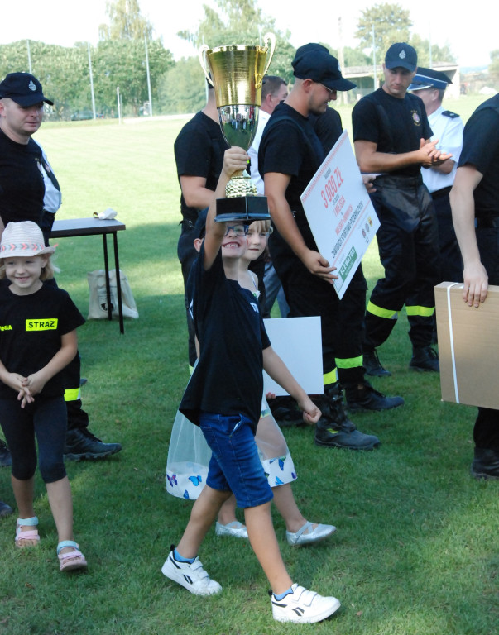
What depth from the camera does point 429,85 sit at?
7324 millimetres

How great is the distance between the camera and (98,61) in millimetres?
73000

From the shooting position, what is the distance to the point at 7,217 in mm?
4715

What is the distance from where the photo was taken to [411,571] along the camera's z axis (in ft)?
11.0

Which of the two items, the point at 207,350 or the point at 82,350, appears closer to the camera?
the point at 207,350

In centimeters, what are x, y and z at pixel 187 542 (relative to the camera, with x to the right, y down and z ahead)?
(-25, 91, 329)

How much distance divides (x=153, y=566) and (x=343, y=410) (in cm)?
171

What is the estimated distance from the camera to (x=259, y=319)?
320cm

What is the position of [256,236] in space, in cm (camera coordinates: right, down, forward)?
(3, -36, 366)

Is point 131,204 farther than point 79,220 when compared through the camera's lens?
Yes

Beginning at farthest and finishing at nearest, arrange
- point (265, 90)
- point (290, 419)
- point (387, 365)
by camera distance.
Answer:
point (265, 90), point (387, 365), point (290, 419)

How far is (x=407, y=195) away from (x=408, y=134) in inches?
16.8

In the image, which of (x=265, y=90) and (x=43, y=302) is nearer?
(x=43, y=302)

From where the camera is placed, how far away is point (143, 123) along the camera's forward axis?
5481cm

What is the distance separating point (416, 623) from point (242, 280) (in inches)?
58.0

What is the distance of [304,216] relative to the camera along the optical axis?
4.66m

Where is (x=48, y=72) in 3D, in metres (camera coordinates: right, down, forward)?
(-17.45, -21.30, 70.69)

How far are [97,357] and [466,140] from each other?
4.24 m

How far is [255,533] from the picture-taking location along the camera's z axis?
302 centimetres

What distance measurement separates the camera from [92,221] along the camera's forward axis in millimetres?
8344

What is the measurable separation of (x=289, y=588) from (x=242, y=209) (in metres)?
1.41

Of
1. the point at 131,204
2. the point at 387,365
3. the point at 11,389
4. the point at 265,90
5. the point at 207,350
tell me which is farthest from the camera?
the point at 131,204

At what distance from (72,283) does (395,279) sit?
5.90 metres
